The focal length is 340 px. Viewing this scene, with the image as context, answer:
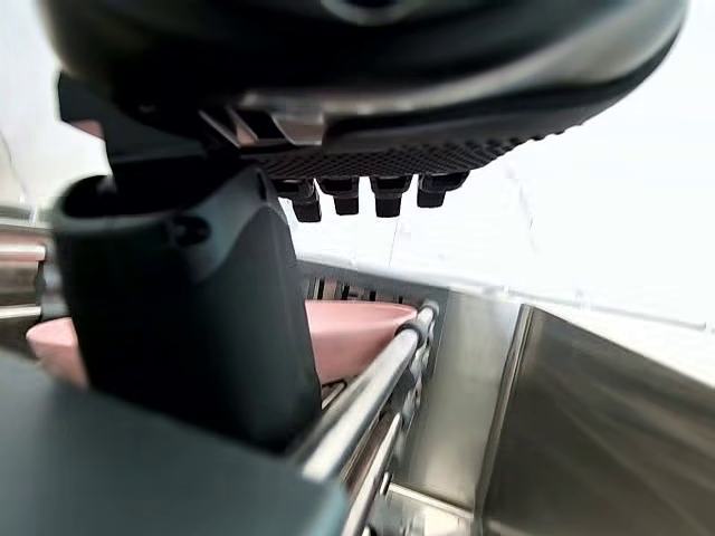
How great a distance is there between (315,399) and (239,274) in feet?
0.111

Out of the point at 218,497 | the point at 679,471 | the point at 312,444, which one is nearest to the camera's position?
the point at 218,497

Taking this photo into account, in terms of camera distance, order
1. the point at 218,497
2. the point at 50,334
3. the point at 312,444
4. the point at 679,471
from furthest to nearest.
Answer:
the point at 50,334 > the point at 679,471 > the point at 312,444 > the point at 218,497

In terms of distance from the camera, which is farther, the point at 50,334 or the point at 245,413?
the point at 50,334

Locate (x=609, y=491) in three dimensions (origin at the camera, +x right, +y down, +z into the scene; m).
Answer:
(0.107, 0.097, 0.147)

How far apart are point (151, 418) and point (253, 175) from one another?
0.041 meters

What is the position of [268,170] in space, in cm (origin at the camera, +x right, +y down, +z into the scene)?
(-2.1, -2.3, 7.4)

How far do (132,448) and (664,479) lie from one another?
167 millimetres

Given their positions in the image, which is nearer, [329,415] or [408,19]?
[408,19]

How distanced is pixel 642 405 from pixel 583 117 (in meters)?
0.124

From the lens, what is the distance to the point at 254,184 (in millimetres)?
61

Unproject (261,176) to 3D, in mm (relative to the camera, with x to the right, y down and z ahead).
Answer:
(-20, -18, 64)

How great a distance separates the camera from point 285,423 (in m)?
0.063

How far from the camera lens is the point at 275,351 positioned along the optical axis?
61 mm

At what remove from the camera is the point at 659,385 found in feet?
0.386

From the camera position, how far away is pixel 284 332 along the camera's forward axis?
0.209 feet

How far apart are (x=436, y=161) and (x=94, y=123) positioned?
0.209 feet

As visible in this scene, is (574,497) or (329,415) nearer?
(329,415)

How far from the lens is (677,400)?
4.43 inches

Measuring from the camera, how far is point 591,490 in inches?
6.28

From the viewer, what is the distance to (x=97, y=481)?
0.036m

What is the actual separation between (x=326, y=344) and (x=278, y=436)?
93 mm

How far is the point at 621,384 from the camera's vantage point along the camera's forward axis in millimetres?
138
